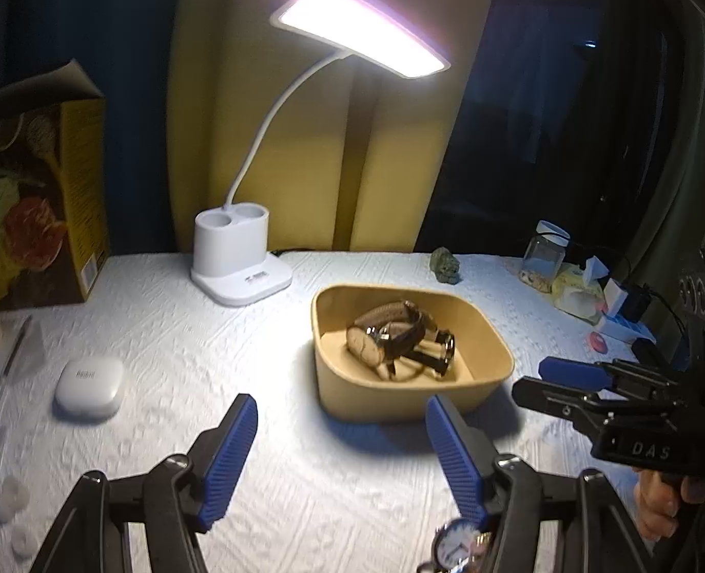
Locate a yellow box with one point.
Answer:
[31,192]

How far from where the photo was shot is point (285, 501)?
0.158 meters

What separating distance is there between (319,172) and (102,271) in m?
0.307

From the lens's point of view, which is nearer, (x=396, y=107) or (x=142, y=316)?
(x=142, y=316)

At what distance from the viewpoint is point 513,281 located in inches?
20.06

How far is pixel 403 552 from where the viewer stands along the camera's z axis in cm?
14.1

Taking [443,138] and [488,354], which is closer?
[488,354]

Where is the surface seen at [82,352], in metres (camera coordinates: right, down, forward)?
(-0.242, 0.053, 0.201)

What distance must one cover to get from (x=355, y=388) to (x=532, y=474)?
0.138m

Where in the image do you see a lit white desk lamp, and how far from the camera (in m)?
(241, 270), 0.345 m

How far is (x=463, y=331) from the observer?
0.305 meters

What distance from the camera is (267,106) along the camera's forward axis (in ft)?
1.009

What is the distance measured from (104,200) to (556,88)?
1.297 m

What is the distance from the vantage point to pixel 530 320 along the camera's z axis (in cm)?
40.8

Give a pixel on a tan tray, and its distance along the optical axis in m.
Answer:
(416, 403), 0.206 m

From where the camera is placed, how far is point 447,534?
0.141 metres

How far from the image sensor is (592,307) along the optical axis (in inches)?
16.75

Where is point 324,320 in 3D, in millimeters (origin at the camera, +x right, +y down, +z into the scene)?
(-25, 30, 281)

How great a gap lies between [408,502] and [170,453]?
165mm

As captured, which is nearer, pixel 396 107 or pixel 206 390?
pixel 206 390
